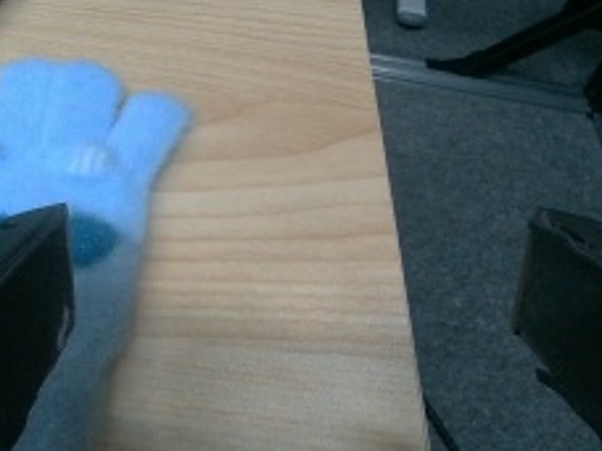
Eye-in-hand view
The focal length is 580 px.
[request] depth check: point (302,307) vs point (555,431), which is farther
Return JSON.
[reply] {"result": "point (555,431)"}
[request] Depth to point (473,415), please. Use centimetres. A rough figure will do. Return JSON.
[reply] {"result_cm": 78}
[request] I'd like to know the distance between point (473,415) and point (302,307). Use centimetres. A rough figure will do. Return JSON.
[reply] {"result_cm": 71}
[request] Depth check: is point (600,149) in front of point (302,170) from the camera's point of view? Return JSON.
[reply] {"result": false}
